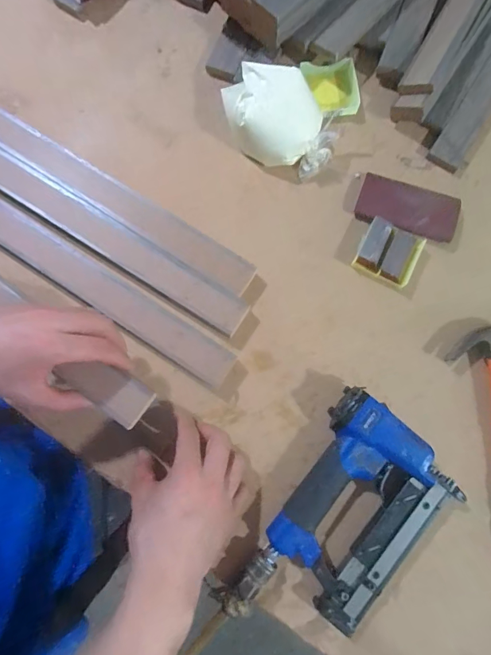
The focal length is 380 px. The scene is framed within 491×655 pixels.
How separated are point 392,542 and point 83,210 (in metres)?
0.469

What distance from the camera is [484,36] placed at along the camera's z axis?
0.475 metres

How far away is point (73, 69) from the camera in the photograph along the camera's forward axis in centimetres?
48.7

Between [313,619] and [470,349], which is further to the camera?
[470,349]

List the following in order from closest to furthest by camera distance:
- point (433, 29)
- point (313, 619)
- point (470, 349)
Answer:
point (313, 619) < point (470, 349) < point (433, 29)

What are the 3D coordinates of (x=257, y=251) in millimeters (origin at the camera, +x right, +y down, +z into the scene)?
(14, -89, 445)

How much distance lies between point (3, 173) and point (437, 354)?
53.1 centimetres

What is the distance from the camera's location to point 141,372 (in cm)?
41.1

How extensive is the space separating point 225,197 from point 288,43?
206 mm

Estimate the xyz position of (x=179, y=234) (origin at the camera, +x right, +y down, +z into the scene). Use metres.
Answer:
(-0.075, -0.106, 0.432)

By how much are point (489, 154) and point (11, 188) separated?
574 millimetres

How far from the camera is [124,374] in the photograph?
0.359m

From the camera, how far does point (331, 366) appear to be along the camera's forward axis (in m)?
0.421

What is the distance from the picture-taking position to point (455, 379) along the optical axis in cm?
41.7

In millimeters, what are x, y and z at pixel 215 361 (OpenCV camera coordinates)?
(-31, 35, 395)

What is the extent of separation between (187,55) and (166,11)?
0.237 feet

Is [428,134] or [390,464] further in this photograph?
[428,134]

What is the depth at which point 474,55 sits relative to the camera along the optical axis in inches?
18.54

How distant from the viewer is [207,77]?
0.486m

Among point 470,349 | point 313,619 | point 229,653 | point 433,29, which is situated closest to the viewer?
point 313,619

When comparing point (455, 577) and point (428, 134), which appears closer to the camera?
point (455, 577)

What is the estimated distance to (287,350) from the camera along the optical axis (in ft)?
1.388

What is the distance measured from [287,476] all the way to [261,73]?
17.35 inches
